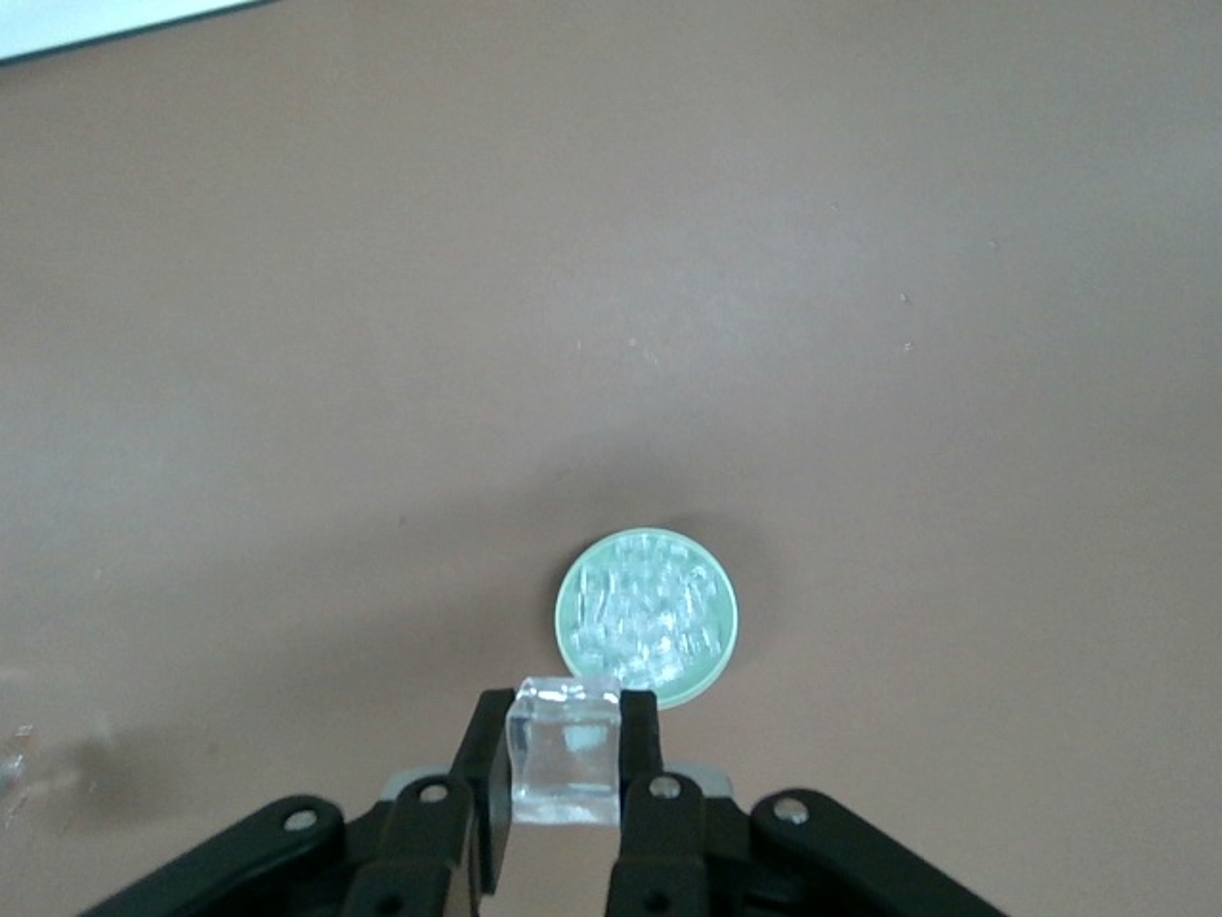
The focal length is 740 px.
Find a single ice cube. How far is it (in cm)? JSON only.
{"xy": [564, 753], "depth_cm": 14.9}
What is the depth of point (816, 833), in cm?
10.3
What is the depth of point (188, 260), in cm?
56.5
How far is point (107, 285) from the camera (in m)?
0.57
